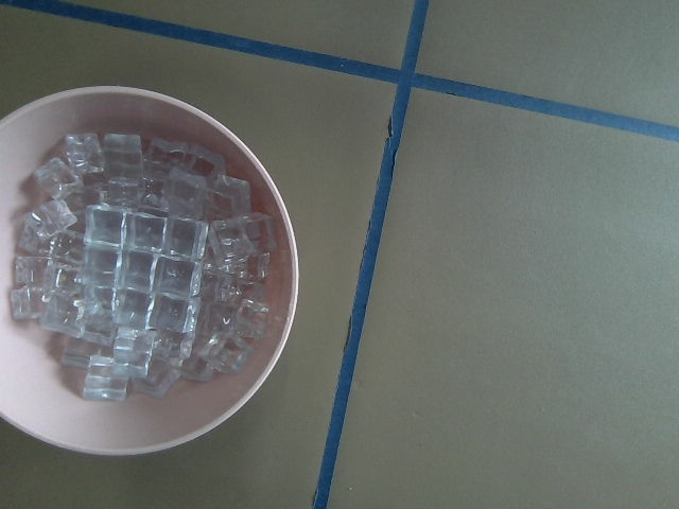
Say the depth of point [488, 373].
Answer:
37.0 centimeters
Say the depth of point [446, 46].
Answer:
35.6 centimeters
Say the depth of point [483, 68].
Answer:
35.7 centimeters
